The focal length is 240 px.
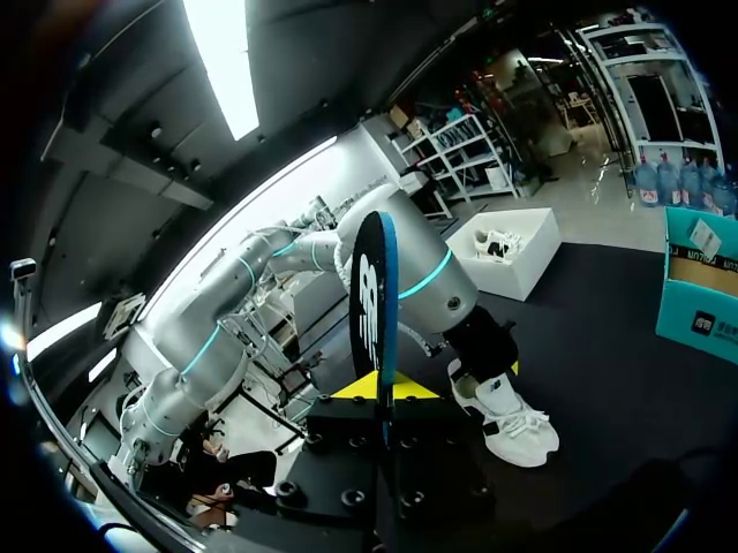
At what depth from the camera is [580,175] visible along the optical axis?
2.412m

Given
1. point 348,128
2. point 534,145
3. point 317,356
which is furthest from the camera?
point 348,128

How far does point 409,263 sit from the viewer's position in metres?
0.267

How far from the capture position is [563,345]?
17.18 inches

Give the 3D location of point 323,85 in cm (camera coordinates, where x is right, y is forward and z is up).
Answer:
(-112.6, 316.1, 355.0)

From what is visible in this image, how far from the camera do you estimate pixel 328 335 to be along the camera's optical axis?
127.6 centimetres

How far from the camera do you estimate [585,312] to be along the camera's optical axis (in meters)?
0.447

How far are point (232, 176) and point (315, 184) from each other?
1748 mm

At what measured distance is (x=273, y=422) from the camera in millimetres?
2361

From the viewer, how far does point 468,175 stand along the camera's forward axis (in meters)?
4.077

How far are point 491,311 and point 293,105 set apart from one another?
4.618 m

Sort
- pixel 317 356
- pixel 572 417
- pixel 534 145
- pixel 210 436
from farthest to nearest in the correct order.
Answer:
pixel 534 145 → pixel 210 436 → pixel 317 356 → pixel 572 417

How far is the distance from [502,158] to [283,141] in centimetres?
400.7

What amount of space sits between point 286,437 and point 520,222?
2.708m

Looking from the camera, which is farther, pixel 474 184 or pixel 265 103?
pixel 474 184

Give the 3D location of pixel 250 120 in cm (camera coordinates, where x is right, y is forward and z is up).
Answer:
(-125.0, 159.7, 150.7)

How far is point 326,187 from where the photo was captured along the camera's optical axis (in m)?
4.424

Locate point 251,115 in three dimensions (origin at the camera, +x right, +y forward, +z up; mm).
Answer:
(-1206, 1537, 1509)

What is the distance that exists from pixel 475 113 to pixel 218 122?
3597 millimetres

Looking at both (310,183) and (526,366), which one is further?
(310,183)

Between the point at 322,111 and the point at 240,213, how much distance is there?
106.61 inches

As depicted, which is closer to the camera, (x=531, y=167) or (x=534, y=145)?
(x=531, y=167)

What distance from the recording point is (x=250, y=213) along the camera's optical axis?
4.052 metres
